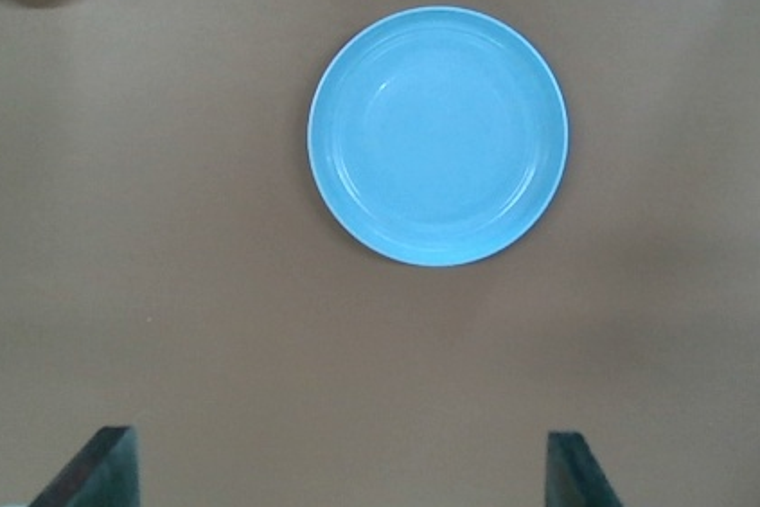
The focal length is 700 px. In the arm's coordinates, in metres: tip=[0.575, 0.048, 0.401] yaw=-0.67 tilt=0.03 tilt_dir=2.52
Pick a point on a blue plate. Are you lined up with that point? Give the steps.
Blue plate: at (439, 130)
Spot straight below the gripper: (392, 211)
Gap right in the picture ≈ 0.039 m
Gap up in the picture ≈ 0.064 m
Picture right, in the arm's axes = (cos(yaw), sin(yaw)) = (cos(-0.67), sin(-0.67)) = (0.784, -0.621)
Picture up, in the arm's axes = (-sin(yaw), cos(yaw)) = (0.621, 0.784)
Move = gap right × picture right + gap up × picture up = 0.039 × (0.784, -0.621) + 0.064 × (0.621, 0.784) = (0.070, 0.026) m
Target = tip + move = (0.575, 0.048) + (0.070, 0.026) = (0.645, 0.074) m
Distance to move = √(0.070² + 0.026²) = 0.075 m
Lined up (within 0.02 m)? 0.075 ≥ 0.02, so no
